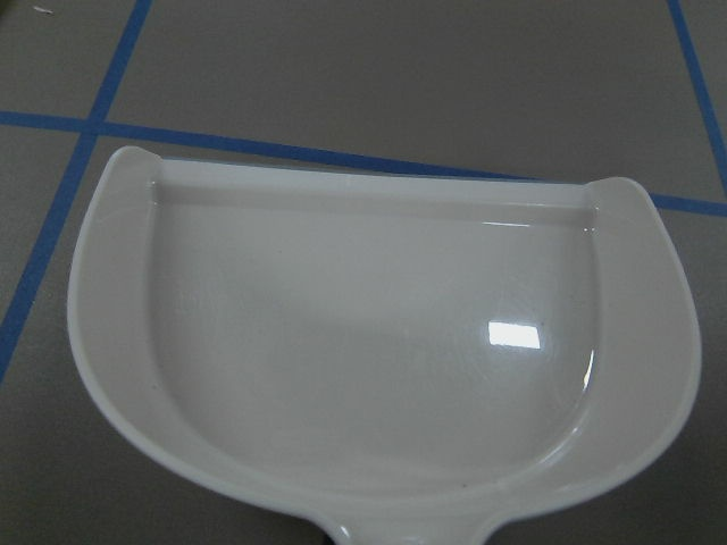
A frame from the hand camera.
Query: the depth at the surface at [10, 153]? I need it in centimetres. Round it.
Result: 30 centimetres
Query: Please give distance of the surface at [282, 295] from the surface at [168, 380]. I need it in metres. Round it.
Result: 0.06 metres
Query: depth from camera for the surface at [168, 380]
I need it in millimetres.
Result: 234 millimetres
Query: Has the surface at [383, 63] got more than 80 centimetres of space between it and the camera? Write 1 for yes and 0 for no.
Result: 0
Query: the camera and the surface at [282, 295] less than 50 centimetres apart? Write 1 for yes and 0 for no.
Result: 1
